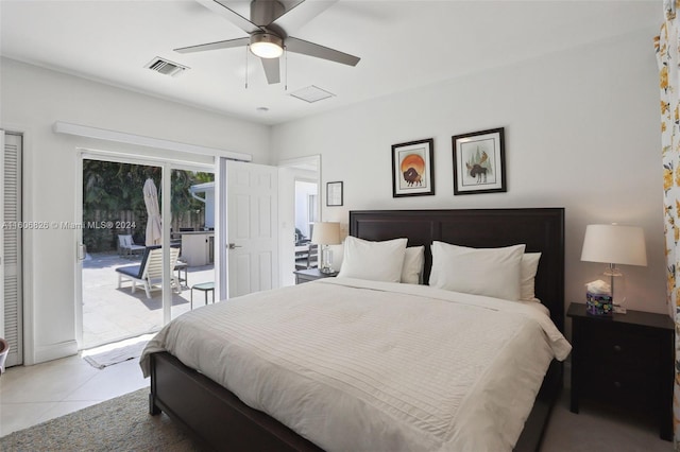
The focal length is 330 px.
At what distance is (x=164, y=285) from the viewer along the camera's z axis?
3928mm

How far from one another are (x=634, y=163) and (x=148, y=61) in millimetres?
3922

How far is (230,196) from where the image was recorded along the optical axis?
4219mm

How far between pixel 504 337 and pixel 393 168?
2.32m

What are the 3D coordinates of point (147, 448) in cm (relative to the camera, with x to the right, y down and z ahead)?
(-110, 126, 189)

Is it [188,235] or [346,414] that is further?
[188,235]

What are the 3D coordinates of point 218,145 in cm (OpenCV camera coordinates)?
(-156, -103, 427)

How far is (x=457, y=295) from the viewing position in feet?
8.04

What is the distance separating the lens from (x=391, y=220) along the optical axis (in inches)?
139

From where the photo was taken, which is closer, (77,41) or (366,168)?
(77,41)

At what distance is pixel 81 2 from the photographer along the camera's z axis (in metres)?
2.10

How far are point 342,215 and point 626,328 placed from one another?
2797 millimetres

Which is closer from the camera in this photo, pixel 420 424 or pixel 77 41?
pixel 420 424

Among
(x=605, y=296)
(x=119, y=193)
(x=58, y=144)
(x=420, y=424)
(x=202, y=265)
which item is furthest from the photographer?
(x=202, y=265)

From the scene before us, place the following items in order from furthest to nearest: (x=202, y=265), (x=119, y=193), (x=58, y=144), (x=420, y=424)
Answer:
(x=202, y=265), (x=119, y=193), (x=58, y=144), (x=420, y=424)

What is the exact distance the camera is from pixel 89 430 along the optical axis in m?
2.05

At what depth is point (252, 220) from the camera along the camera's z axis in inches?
176

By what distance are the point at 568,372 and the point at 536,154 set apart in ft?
5.94

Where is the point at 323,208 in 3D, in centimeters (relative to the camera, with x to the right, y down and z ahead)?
(-21, -23, 433)

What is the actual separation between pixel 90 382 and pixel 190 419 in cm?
147

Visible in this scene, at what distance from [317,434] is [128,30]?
113 inches

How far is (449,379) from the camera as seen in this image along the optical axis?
124cm

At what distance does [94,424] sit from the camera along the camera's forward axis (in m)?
2.11
